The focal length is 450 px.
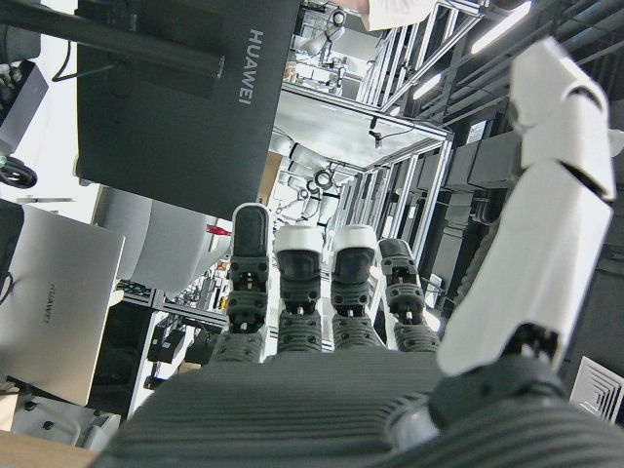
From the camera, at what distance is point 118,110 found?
2.376 feet

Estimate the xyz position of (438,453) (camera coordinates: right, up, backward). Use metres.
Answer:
(0.024, -0.041, -0.086)

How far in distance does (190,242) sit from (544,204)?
6.934ft

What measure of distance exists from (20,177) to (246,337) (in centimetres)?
64.6

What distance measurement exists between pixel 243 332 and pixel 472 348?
0.346 feet

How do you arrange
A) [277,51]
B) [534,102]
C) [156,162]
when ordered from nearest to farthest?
[534,102]
[277,51]
[156,162]

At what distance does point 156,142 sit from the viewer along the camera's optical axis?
0.741 metres

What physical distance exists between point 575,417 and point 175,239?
2.125 metres

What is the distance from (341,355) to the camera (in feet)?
0.475

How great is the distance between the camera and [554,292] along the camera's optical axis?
10.3 cm

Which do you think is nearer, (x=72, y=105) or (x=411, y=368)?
(x=411, y=368)

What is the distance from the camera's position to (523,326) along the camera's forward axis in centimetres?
10.3

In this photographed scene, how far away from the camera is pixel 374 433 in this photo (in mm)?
105

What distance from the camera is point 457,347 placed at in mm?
113

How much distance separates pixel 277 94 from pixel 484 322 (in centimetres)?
63.6

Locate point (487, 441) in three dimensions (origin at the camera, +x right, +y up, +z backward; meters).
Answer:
(0.032, -0.037, -0.082)

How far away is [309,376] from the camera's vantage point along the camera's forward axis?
0.414ft

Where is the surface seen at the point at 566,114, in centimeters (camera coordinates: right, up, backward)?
(9.6, 4.7, -17.1)

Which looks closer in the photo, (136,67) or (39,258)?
(136,67)

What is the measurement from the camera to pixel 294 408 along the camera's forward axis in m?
0.113

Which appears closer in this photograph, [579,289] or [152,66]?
[579,289]

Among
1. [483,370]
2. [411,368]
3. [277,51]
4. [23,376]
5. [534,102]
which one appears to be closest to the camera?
[483,370]

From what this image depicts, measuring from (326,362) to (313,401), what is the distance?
0.88 inches
